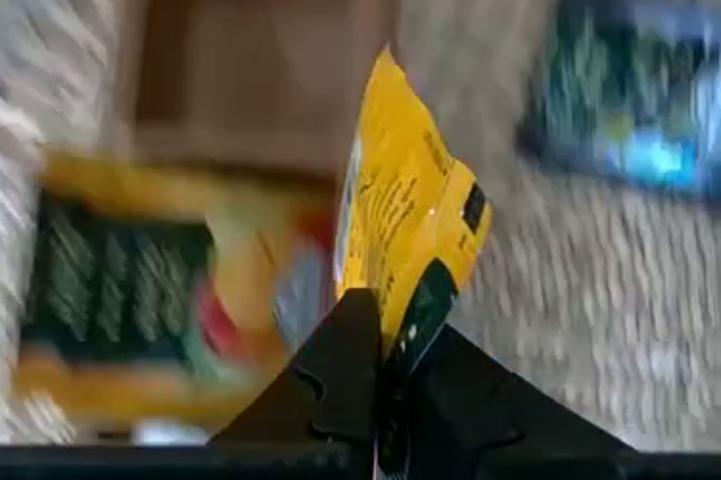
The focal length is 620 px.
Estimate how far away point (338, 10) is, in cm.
22.0
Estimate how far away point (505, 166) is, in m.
0.21
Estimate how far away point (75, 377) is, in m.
0.16
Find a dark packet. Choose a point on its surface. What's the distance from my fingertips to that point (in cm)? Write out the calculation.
Where the fingertips would meet: pixel (390, 324), depth ≈ 11.0 cm
Dark packet: pixel (662, 75), depth ≈ 19.7 cm
Ahead = object depth - fingertip depth = 19.7 - 11.0 = 8.7 cm
Right of the fingertips ≈ 9.5 cm
Down from the fingertips ≈ -6.4 cm
Distance = √(ahead² + right² + down²) = √(8.7² + 9.5² + (-6.4)²) = 14.4 cm
